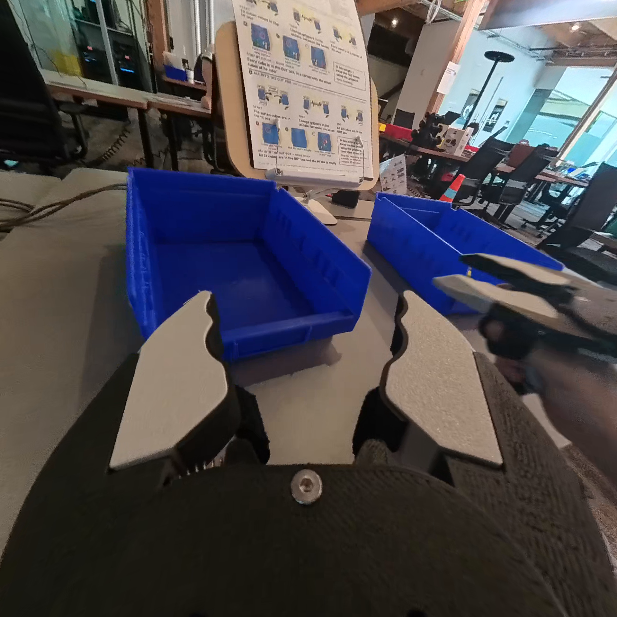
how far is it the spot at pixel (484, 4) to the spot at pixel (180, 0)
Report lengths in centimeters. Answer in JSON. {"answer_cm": 495}
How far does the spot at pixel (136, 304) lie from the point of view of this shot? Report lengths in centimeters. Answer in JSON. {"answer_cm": 17}
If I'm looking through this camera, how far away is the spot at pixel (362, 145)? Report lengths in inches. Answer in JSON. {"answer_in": 22}
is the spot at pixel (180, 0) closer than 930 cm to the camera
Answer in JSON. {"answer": true}
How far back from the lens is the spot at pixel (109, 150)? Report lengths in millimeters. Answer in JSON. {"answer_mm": 1969}
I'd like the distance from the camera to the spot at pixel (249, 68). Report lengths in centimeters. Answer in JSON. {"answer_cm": 42}
